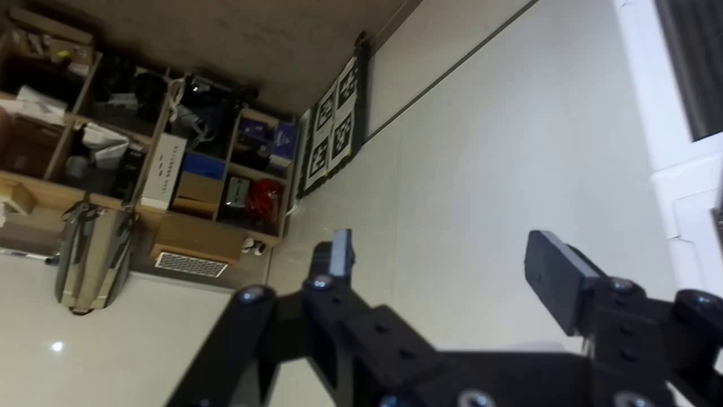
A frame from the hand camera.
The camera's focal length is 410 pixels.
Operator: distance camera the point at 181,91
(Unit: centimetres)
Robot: 262.4 cm
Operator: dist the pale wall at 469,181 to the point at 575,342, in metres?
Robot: 0.463 m
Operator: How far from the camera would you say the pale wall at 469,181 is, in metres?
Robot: 1.039 m
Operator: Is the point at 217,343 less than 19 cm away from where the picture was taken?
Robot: yes
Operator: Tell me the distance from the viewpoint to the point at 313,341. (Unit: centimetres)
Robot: 11.6 cm
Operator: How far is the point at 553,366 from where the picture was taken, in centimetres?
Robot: 9.2 cm
